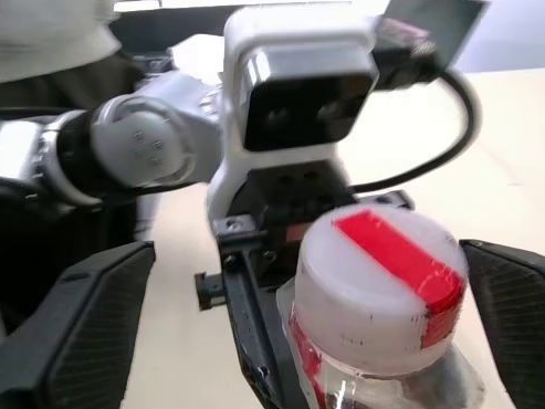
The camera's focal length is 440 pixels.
Input: Which is farther out, pixel (345, 366) or pixel (258, 19)? Answer in JSON.
Output: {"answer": "pixel (258, 19)"}
Input: Which is farther out, pixel (391, 270) or pixel (136, 157)? Answer in JSON.
Output: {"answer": "pixel (136, 157)"}
Input: Which is farther out, pixel (301, 25) or pixel (117, 174)? Answer in JSON.
Output: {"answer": "pixel (117, 174)"}
Input: Is pixel (123, 328) nearer than 10cm to the camera or not? Answer in JSON.
Output: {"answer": true}
Input: Find the real distance, not the image one, between pixel (258, 19) and pixel (136, 157). I need it in cm. Answer in JSON.
Output: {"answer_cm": 15.8}
Input: Find the distance between pixel (391, 270) and pixel (123, 328). I need it in cm. Answer in JSON.
Output: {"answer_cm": 5.4}
